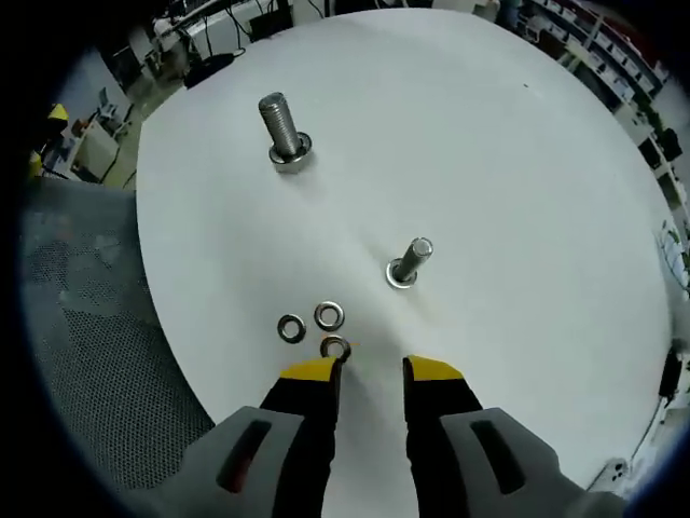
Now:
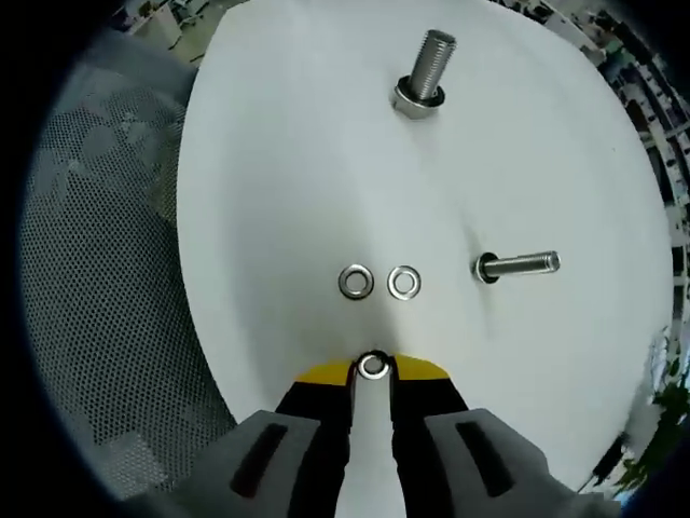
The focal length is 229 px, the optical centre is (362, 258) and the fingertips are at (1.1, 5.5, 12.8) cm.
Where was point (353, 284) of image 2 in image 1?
[289, 330]
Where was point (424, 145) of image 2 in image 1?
[309, 192]
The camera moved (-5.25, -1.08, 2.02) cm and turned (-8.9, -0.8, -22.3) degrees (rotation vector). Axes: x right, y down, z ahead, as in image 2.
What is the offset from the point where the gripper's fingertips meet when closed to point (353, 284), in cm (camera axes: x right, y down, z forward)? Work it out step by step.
Same point in image 1: (289, 330)
Lens distortion: too large to triangulate
Depth ~ 12.5 cm
Right of the camera = (x - centre x) * depth / focal length = (353 - 362) * 12.5 / 229 = -0.5 cm
Down from the camera = (y - centre y) * depth / focal length = (284 - 258) * 12.5 / 229 = 1.4 cm
Offset = (right, down, depth) - fingertips = (-0.5, 1.4, 12.5) - (1.1, 5.5, 12.8) = (-1.6, -4.1, -0.3) cm
Is that point where the fingertips would close? no
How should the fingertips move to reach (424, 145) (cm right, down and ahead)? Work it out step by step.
Same point in image 1: (309, 192)
Lens distortion: too large to triangulate
Depth ~ 13.7 cm
Right of the camera ~ 4.1 cm
Down from the camera ~ -7.6 cm
Offset = (right, down, depth) - fingertips = (4.1, -7.6, 13.7) - (1.1, 5.5, 12.8) = (3.0, -13.1, 0.9) cm
Is that point where the fingertips would close? no
